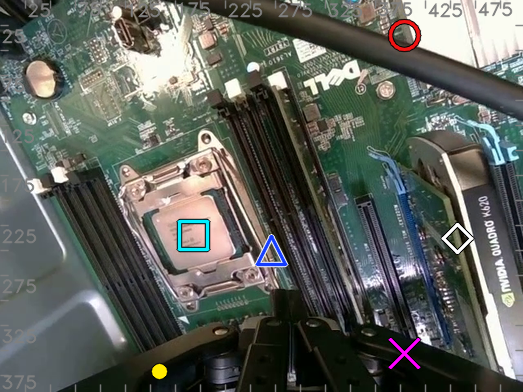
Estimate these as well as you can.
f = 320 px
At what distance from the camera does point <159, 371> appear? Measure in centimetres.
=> 8.1
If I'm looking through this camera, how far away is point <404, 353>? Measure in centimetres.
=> 8.8
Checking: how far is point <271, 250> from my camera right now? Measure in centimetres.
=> 18.6
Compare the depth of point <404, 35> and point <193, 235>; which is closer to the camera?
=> point <404, 35>
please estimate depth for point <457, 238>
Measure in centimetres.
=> 9.4
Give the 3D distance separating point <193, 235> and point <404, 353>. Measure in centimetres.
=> 12.7
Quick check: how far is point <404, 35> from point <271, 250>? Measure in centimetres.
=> 12.6
